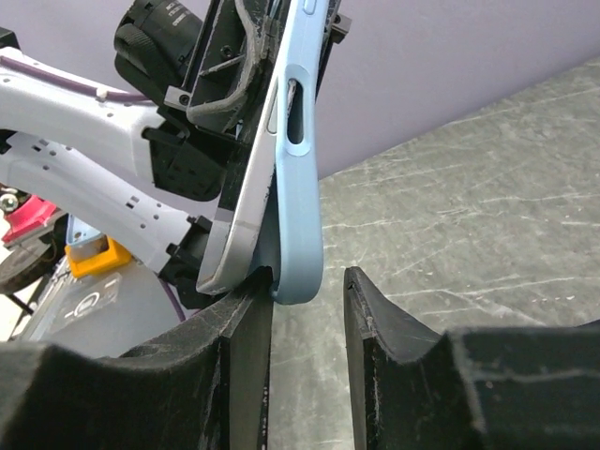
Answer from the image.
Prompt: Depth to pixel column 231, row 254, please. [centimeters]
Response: 11.1

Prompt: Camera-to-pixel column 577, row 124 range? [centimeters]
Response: 53.0

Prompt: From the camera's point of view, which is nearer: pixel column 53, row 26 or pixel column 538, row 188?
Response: pixel column 538, row 188

